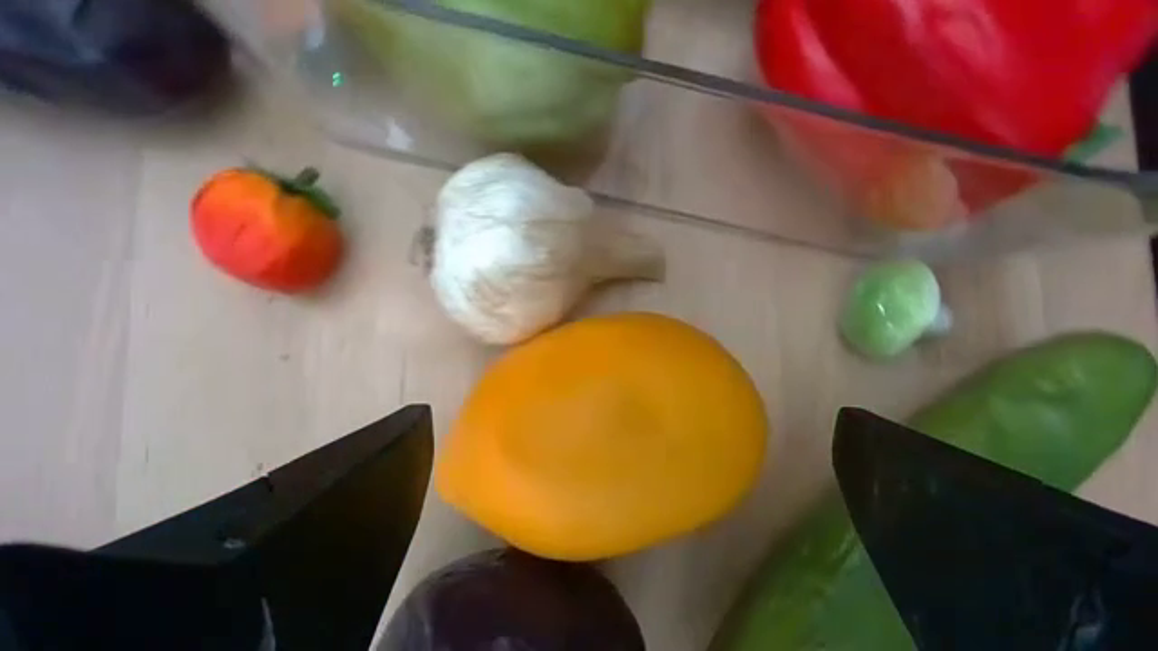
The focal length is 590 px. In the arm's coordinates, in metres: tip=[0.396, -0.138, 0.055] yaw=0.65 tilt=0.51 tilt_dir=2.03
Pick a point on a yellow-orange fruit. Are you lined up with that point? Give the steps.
Yellow-orange fruit: at (607, 434)
Spot straight below the gripper: (630, 433)
Gap right in the picture: about -0.005 m
Gap up in the picture: about 0.000 m
Picture right, in the arm's axes = (cos(yaw), sin(yaw)) = (cos(0.65), sin(0.65)) = (0.796, 0.605)
Picture up, in the arm's axes = (-sin(yaw), cos(yaw)) = (-0.605, 0.796)
Move = gap right * picture right + gap up * picture up = -0.005 * (0.796, 0.605) + 0.000 * (-0.605, 0.796) = (-0.004, -0.003) m
New position = tip + move = (0.396, -0.138) + (-0.004, -0.003) = (0.392, -0.141) m
Distance to move = sqrt((-0.004)^2 + (-0.003)^2) = 0.005 m
Lined up (within 0.02 m)? 0.005 < 0.02, so yes
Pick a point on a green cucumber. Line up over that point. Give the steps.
Green cucumber: at (1039, 413)
Spot straight below the gripper: (630, 433)
Gap right in the picture: about 0.106 m
Gap up in the picture: about 0.005 m
Picture right, in the arm's axes = (cos(yaw), sin(yaw)) = (cos(0.65), sin(0.65)) = (0.796, 0.605)
Picture up, in the arm's axes = (-sin(yaw), cos(yaw)) = (-0.605, 0.796)
Move = gap right * picture right + gap up * picture up = 0.106 * (0.796, 0.605) + 0.005 * (-0.605, 0.796) = (0.081, 0.068) m
New position = tip + move = (0.396, -0.138) + (0.081, 0.068) = (0.477, -0.070) m
Distance to move = sqrt(0.081^2 + 0.068^2) = 0.106 m
Lined up to begin with (within 0.02 m)? 0.106 >= 0.02, so no
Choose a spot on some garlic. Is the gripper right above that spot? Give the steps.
Garlic: at (516, 245)
Spot straight below the gripper: (630, 433)
Gap right in the picture: about -0.023 m
Gap up in the picture: about 0.040 m
Picture right, in the arm's axes = (cos(yaw), sin(yaw)) = (cos(0.65), sin(0.65)) = (0.796, 0.605)
Picture up, in the arm's axes = (-sin(yaw), cos(yaw)) = (-0.605, 0.796)
Move = gap right * picture right + gap up * picture up = -0.023 * (0.796, 0.605) + 0.040 * (-0.605, 0.796) = (-0.043, 0.018) m
New position = tip + move = (0.396, -0.138) + (-0.043, 0.018) = (0.353, -0.120) m
Distance to move = sqrt((-0.043)^2 + 0.018^2) = 0.047 m
Lined up (within 0.02 m)? 0.047 >= 0.02, so no
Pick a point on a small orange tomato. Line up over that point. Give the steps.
Small orange tomato: at (268, 225)
Spot straight below the gripper: (630, 433)
Gap right in the picture: about -0.082 m
Gap up in the picture: about 0.049 m
Picture right, in the arm's axes = (cos(yaw), sin(yaw)) = (cos(0.65), sin(0.65)) = (0.796, 0.605)
Picture up, in the arm's axes = (-sin(yaw), cos(yaw)) = (-0.605, 0.796)
Move = gap right * picture right + gap up * picture up = -0.082 * (0.796, 0.605) + 0.049 * (-0.605, 0.796) = (-0.095, -0.011) m
New position = tip + move = (0.396, -0.138) + (-0.095, -0.011) = (0.301, -0.149) m
Distance to move = sqrt((-0.095)^2 + (-0.011)^2) = 0.096 m
Lined up to begin with (within 0.02 m)? 0.096 >= 0.02, so no
